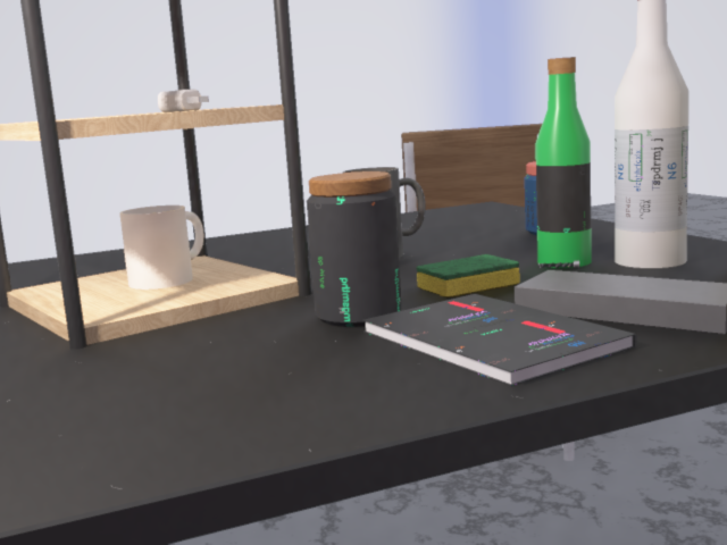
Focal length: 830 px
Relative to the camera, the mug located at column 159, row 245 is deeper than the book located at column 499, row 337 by 23 centimetres.
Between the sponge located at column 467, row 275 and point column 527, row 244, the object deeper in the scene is point column 527, row 244.
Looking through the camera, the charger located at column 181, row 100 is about 84 centimetres away.
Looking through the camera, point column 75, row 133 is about 73 centimetres away.
